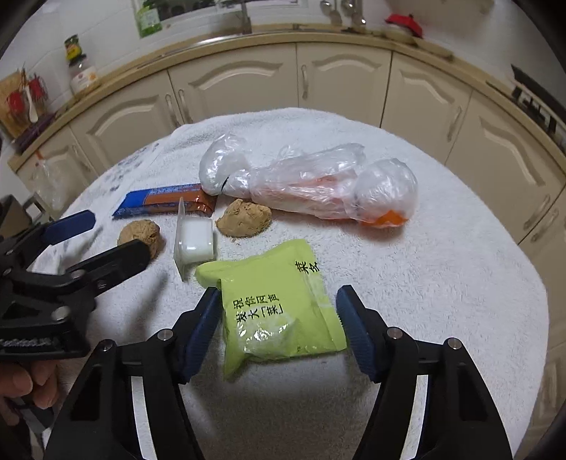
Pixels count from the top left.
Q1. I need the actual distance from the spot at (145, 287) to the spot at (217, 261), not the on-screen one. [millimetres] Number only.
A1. 56

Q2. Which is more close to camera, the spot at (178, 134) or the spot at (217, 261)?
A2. spot at (217, 261)

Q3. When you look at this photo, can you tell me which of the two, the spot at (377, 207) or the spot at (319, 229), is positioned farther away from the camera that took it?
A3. spot at (319, 229)

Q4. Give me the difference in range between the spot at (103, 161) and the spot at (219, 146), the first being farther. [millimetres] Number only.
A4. 430

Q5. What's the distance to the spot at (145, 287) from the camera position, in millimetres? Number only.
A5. 120

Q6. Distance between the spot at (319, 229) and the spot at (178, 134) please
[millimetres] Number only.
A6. 214

